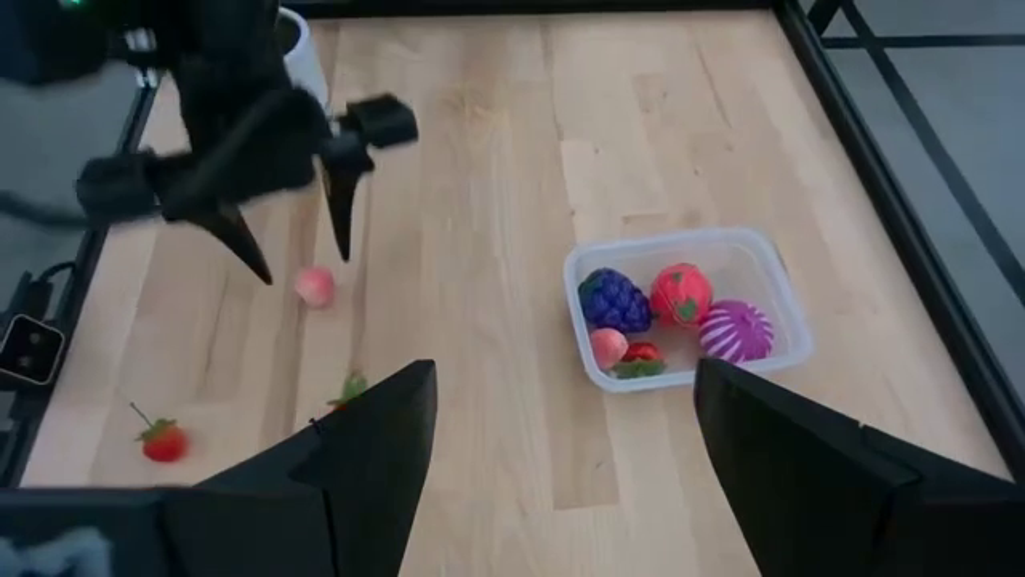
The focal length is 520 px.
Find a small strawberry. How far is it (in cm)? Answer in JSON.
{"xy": [165, 441], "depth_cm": 36.4}
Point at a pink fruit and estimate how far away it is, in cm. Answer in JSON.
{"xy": [314, 282], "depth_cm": 41.6}
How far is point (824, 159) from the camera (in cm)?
53.6
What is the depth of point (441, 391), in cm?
40.4
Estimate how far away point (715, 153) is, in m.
0.533
